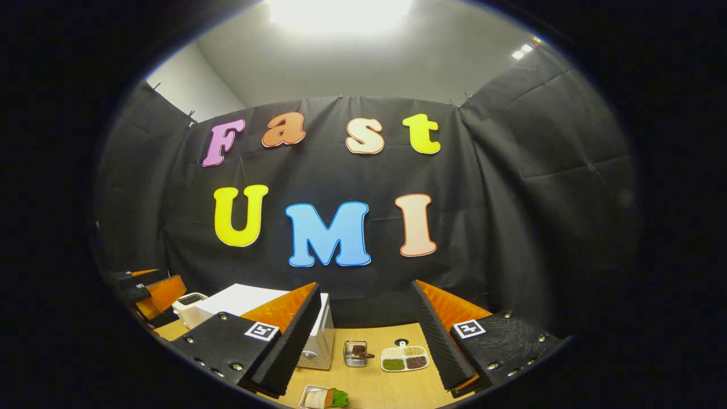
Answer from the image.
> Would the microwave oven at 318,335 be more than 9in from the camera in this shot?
Yes
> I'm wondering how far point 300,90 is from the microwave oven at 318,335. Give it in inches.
100.4in
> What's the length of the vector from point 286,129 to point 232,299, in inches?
34.2in
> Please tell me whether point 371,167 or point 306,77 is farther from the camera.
Point 306,77
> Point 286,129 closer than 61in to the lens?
Yes
